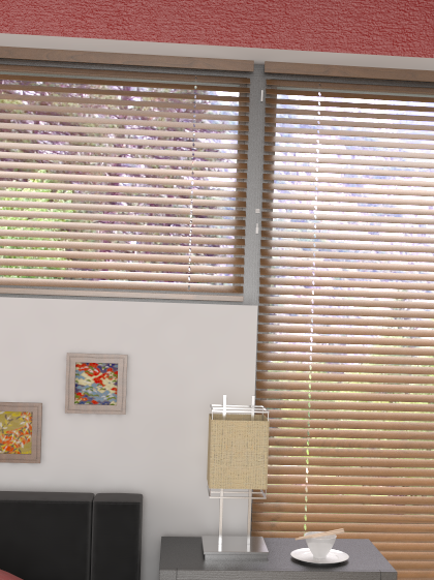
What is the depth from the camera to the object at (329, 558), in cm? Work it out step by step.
Edges: (290, 555), (349, 557)
Actual size parallel to the image plane ≈ 18.0 cm
Size in the image = √((349 - 290)² + (557 - 555)²) = 59 px
Focal length ≈ 920 px
Depth = focal length · actual size / size in the image = 920 · 18.0 / 59 = 280.7 cm
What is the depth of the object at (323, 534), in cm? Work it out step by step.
Edges: (296, 537), (344, 532)
Actual size parallel to the image plane ≈ 14.9 cm
Size in the image = √((344 - 296)² + (537 - 532)²) = 48 px
Depth = focal length · actual size / size in the image = 920 · 14.9 / 48 = 285.6 cm
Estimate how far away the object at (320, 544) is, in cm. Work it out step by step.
Edges: (304, 537), (337, 537)
Actual size parallel to the image plane ≈ 10.1 cm
Size in the image = 337 - 304 = 33 px
Depth = focal length · actual size / size in the image = 920 · 10.1 / 33 = 281.6 cm
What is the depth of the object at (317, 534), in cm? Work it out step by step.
Edges: (296, 538), (343, 532)
Actual size parallel to the image plane ≈ 14.6 cm
Size in the image = √((343 - 296)² + (538 - 532)²) = 47 px
Depth = focal length · actual size / size in the image = 920 · 14.6 / 47 = 285.8 cm
